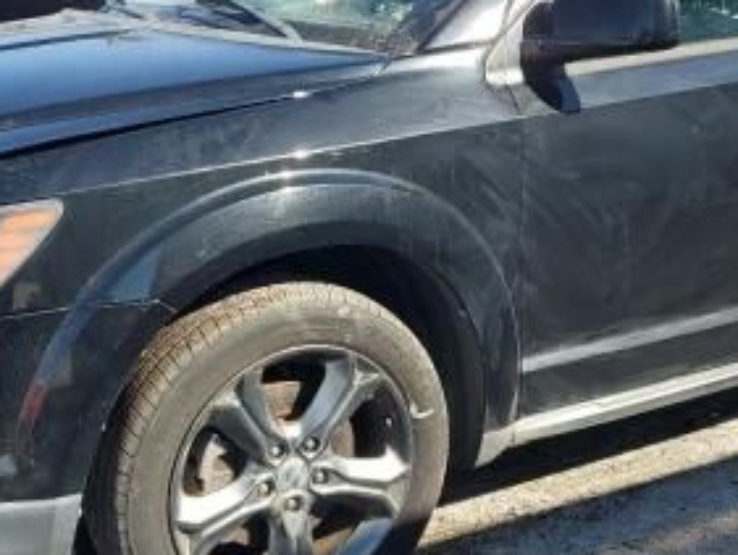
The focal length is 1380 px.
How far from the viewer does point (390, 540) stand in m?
3.03

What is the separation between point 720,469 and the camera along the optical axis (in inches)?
154

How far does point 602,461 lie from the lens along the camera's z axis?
395 centimetres

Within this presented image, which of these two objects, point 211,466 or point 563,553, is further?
point 563,553

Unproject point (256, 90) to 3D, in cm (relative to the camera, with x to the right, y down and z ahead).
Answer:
(-23, -38, 281)

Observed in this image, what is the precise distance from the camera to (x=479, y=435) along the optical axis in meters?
3.17

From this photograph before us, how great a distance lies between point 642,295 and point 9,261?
5.08 feet

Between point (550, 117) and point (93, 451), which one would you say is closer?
point (93, 451)

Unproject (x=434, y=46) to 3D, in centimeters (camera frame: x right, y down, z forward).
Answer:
(14, -50, 302)

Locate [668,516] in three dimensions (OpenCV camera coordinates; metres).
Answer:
(0.78, 0.62, 3.60)

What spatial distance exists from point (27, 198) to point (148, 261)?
247mm

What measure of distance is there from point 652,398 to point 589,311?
0.35 m

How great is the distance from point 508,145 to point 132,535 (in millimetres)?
1147

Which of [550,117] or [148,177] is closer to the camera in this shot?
[148,177]

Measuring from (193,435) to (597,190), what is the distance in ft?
3.62

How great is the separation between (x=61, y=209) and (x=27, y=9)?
534 centimetres

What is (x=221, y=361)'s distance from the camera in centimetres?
269

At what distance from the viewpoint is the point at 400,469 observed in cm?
300

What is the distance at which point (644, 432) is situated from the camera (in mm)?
4168

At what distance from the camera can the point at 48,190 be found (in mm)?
2519

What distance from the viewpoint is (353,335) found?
2836mm
